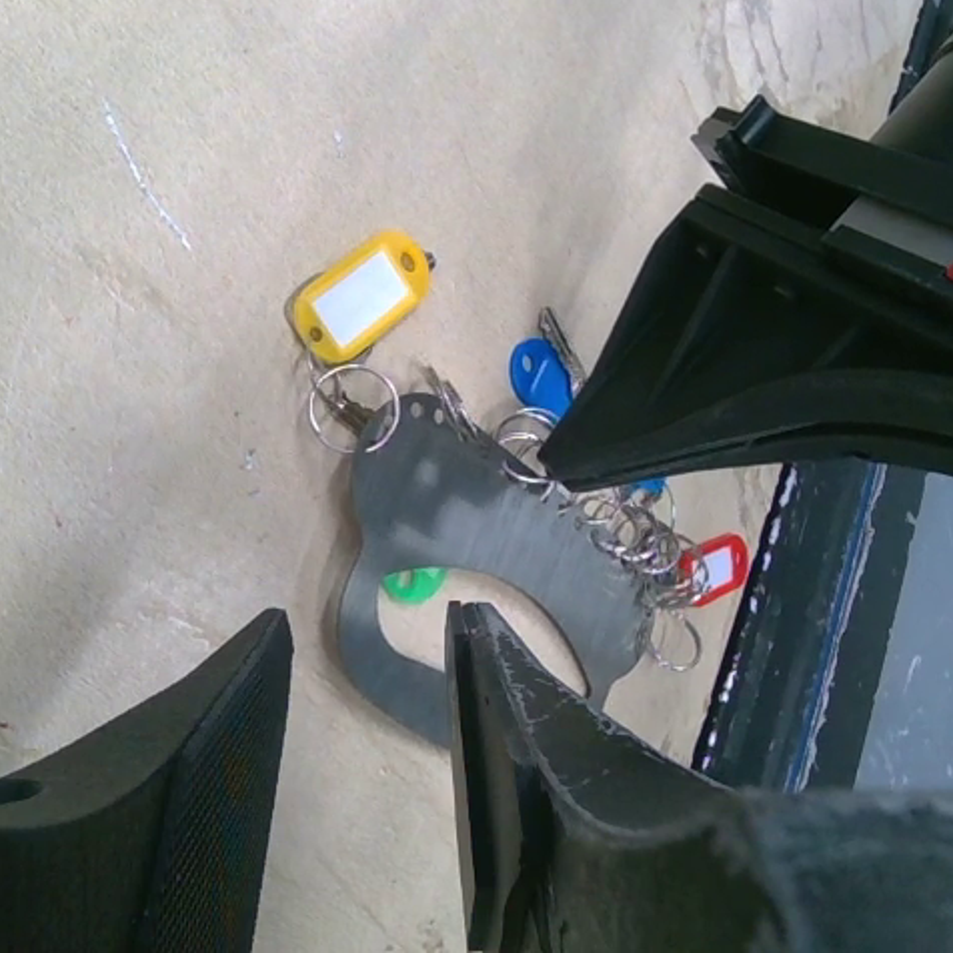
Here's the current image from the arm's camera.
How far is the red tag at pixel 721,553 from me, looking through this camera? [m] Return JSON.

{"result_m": 0.339}

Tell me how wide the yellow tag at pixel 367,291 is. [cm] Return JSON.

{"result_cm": 2.2}

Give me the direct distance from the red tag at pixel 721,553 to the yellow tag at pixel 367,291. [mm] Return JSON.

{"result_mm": 188}

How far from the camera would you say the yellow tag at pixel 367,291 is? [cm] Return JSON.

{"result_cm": 23.3}

